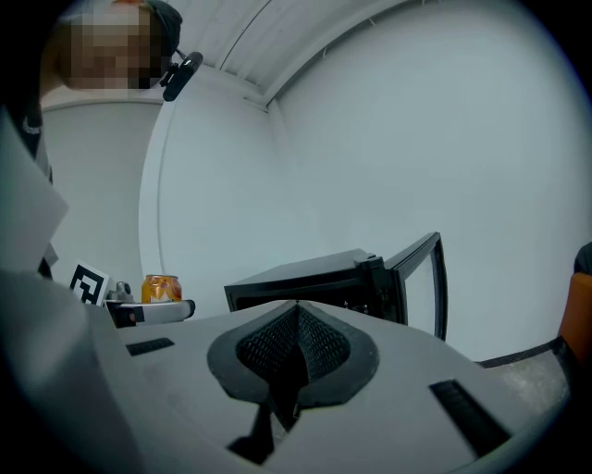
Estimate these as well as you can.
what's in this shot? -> A wrist-camera view of a gripper in a white-walled room, with a black microwave-like appliance with its door open, an orange can, a black-and-white marker, and a person with a blurred face at the upper left.
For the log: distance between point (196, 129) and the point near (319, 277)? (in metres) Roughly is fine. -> 1.19
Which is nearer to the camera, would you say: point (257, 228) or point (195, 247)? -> point (195, 247)
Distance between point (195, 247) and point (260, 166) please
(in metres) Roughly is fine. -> 0.76
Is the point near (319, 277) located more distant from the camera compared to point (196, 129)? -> no
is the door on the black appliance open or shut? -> The door is open.
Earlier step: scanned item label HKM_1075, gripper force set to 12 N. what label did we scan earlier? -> The scanned label was HKM_1075.
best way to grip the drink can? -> Grip it around the sides with light force so it doesn't dent, and keep it level in case it's full.
